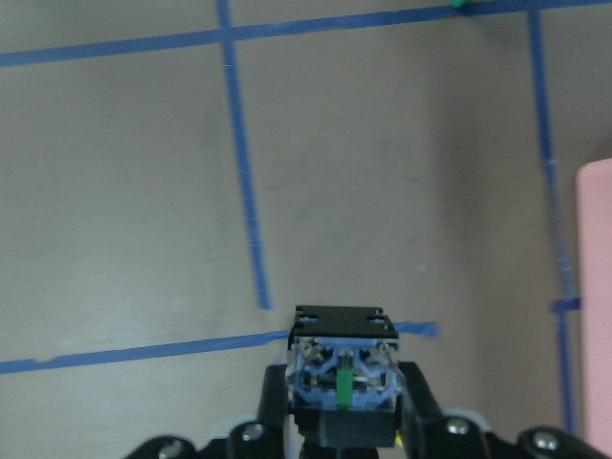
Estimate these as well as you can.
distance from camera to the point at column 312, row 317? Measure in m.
0.153 m from the camera.

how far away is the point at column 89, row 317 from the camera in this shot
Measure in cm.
Depth: 35.1 cm.

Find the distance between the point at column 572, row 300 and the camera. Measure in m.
Somewhere near 0.355 m.

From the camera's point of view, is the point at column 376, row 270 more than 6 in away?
yes

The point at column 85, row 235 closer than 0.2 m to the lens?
no

